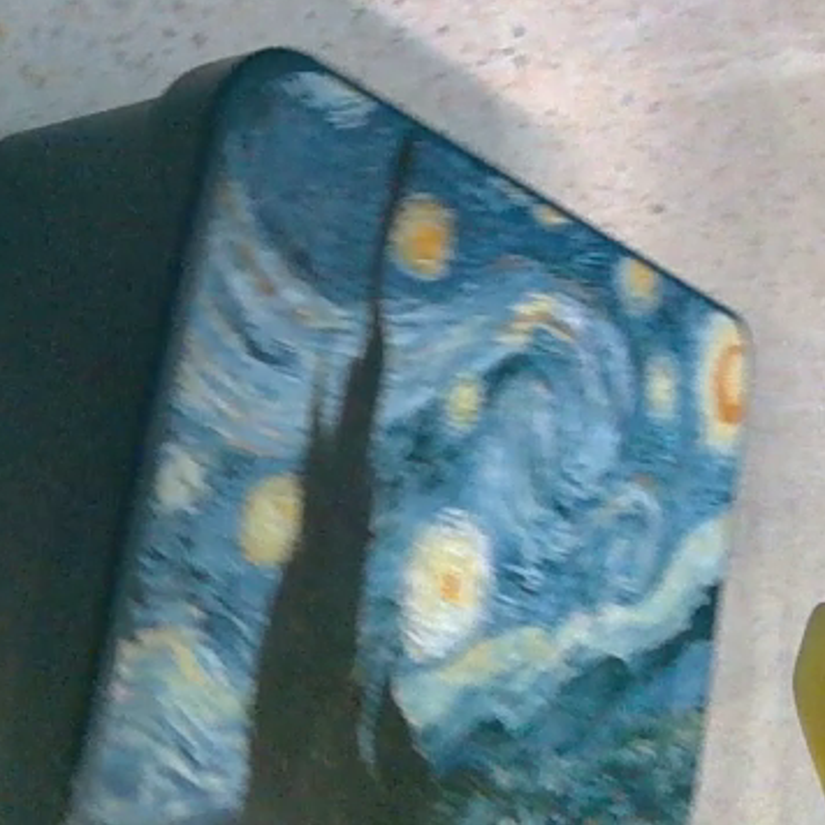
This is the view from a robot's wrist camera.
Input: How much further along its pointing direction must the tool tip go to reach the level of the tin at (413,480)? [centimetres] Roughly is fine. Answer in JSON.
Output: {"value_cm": 4}
